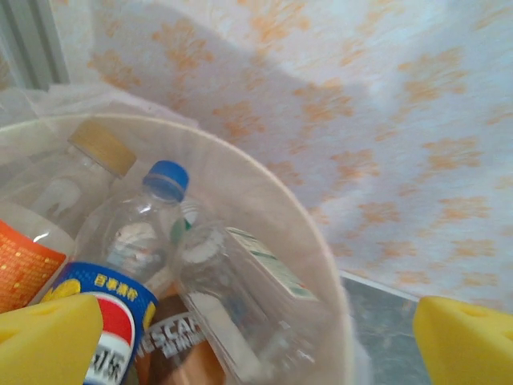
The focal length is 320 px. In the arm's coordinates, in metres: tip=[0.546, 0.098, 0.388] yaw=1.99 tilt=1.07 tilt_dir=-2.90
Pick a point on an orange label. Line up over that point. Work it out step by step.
Orange label: at (20, 265)
Going straight down, the gripper lands at: (197, 357)
Error right in the picture ~ -0.104 m
Error up in the picture ~ 0.039 m
Picture right, in the arm's axes = (cos(yaw), sin(yaw)) = (cos(1.99), sin(1.99)) = (-0.407, 0.913)
Picture up, in the arm's axes = (-sin(yaw), cos(yaw)) = (-0.913, -0.407)
Move = error right * picture right + error up * picture up = -0.104 * (-0.407, 0.913) + 0.039 * (-0.913, -0.407) = (0.007, -0.111) m
Goal = tip + move = (0.546, 0.098) + (0.007, -0.111) = (0.553, -0.013) m
Length of the move = sqrt(0.007**2 + (-0.111)**2) = 0.111 m
Lined up to begin with (within 0.02 m)? 0.111 >= 0.02, so no
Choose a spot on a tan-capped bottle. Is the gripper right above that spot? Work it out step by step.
Tan-capped bottle: at (100, 144)
Going straight down, the gripper lands at: (197, 357)
Error right in the picture ~ -0.083 m
Error up in the picture ~ 0.123 m
Picture right, in the arm's axes = (cos(yaw), sin(yaw)) = (cos(1.99), sin(1.99)) = (-0.407, 0.913)
Picture up, in the arm's axes = (-sin(yaw), cos(yaw)) = (-0.913, -0.407)
Move = error right * picture right + error up * picture up = -0.083 * (-0.407, 0.913) + 0.123 * (-0.913, -0.407) = (-0.079, -0.126) m
Goal = tip + move = (0.546, 0.098) + (-0.079, -0.126) = (0.467, -0.028) m
Length of the move = sqrt((-0.079)**2 + (-0.126)**2) = 0.149 m
Lined up (within 0.02 m)? 0.149 >= 0.02, so no
